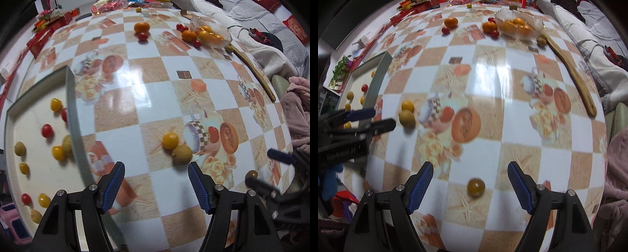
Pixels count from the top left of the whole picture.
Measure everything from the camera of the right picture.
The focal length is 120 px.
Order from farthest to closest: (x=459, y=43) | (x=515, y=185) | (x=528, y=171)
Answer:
1. (x=459, y=43)
2. (x=528, y=171)
3. (x=515, y=185)

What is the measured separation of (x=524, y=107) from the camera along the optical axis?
0.539ft

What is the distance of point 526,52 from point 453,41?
168mm

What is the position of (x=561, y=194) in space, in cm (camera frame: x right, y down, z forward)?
(6.9, 4.7, 6.0)

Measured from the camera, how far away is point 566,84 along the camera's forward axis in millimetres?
165

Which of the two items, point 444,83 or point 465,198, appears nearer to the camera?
point 465,198

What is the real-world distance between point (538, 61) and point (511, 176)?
22.6 cm

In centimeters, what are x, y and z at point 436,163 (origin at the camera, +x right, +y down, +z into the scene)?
(-4.8, 4.5, 16.1)

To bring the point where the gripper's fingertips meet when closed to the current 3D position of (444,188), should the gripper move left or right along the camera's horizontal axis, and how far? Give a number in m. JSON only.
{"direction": "left", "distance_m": 0.037}

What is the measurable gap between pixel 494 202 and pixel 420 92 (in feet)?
0.69

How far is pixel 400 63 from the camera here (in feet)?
0.73

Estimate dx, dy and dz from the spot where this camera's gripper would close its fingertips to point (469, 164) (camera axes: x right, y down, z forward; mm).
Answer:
(-2, 7, 26)

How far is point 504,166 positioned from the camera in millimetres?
150

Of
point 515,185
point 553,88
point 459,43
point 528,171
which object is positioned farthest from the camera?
point 459,43

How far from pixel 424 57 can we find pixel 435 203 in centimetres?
28.5

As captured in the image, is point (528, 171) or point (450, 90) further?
point (450, 90)

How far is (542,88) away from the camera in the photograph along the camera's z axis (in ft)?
0.55

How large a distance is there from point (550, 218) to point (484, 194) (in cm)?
12.5

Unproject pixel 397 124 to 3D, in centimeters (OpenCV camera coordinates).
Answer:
(-12.7, -1.3, 18.3)

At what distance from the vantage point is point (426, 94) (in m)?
0.19

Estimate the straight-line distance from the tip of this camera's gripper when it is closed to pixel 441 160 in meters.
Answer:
0.05

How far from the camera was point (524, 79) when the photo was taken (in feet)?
0.57

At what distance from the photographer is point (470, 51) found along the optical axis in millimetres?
202

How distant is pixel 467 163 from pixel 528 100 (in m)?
0.13

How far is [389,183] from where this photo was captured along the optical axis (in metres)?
0.16

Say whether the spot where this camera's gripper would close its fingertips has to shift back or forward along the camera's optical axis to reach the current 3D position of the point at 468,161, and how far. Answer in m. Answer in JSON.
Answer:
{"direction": "forward", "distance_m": 0.027}

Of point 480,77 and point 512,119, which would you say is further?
point 480,77
